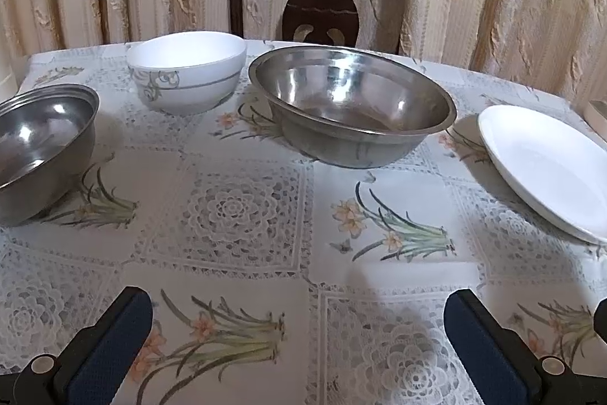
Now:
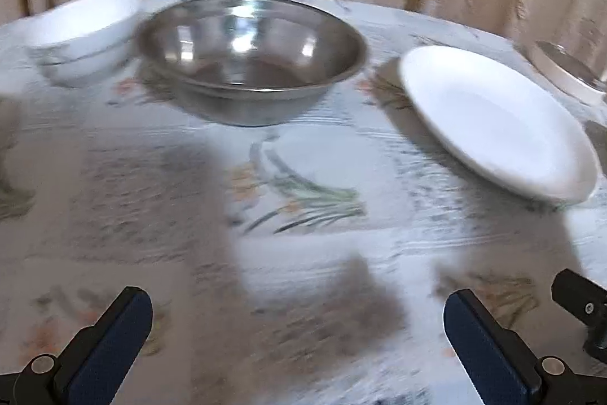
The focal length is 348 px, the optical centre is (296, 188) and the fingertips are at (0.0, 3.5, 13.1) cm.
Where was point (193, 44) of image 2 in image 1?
[297, 88]
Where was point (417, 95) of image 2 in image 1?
[494, 150]
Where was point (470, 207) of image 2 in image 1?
[539, 249]
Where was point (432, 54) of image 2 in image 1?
[504, 113]
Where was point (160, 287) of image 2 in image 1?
[274, 301]
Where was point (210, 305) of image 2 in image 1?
[324, 319]
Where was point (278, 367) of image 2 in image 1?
[384, 375]
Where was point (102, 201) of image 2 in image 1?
[214, 220]
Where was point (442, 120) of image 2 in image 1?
[513, 173]
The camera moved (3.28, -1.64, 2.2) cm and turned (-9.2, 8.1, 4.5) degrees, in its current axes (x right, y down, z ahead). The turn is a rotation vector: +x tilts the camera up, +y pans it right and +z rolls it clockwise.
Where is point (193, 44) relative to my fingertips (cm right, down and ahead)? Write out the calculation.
Match in image 1: (297, 88)
Lens distortion: too large to triangulate
Depth ≈ 25.2 cm
Right of the camera ≈ -8.2 cm
Down from the camera ≈ -11.5 cm
From the fingertips = (right, down, depth) − fingertips = (-8.2, -11.5, 25.2) − (0.0, 3.5, 13.1) = (-8.2, -15.0, 12.1) cm
Is that point where the fingertips would close? no
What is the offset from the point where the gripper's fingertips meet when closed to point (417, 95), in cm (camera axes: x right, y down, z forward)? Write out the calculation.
Match in image 1: (494, 150)
Lens distortion: too large to triangulate
Depth ≈ 25.7 cm
Right of the camera ≈ 9.6 cm
Down from the camera ≈ -7.4 cm
From the fingertips = (right, down, depth) − fingertips = (9.6, -7.4, 25.7) − (0.0, 3.5, 13.1) = (9.6, -10.9, 12.6) cm
Is that point where the fingertips would close? no
